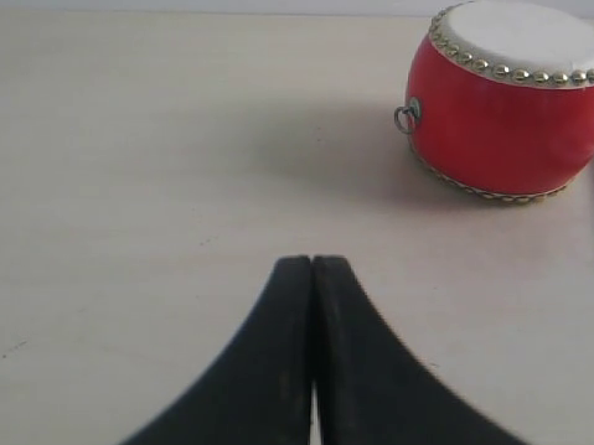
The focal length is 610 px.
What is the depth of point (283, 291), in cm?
9.9
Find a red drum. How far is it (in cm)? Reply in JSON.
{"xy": [507, 113], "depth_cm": 37.8}
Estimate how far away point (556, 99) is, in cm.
37.1
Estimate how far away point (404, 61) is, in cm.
60.1
